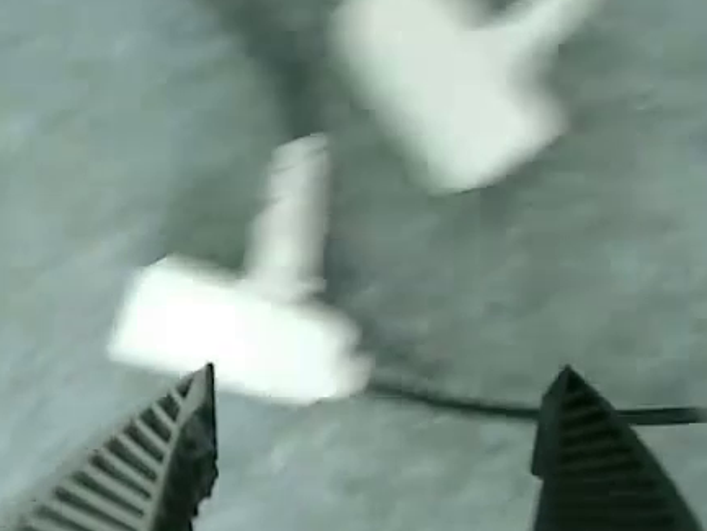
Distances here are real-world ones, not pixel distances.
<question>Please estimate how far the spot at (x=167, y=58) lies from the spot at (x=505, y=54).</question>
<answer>roughly 82 mm</answer>
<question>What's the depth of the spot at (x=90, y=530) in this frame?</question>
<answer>roughly 84 mm</answer>
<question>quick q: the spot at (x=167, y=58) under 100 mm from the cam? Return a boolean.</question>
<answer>false</answer>
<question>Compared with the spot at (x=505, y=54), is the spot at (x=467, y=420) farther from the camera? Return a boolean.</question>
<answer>true</answer>
